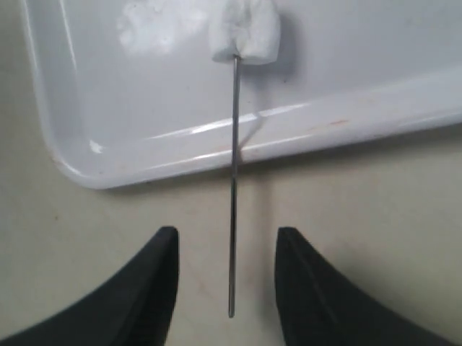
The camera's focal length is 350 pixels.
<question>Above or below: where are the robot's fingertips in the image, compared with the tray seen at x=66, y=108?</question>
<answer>below</answer>
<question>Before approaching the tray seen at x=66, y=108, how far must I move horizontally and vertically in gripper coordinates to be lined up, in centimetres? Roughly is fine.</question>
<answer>left by 8 centimetres, then up by 3 centimetres</answer>
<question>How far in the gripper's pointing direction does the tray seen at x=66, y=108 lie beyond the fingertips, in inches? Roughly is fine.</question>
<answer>3 inches</answer>
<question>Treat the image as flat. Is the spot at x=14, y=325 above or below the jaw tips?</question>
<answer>below</answer>
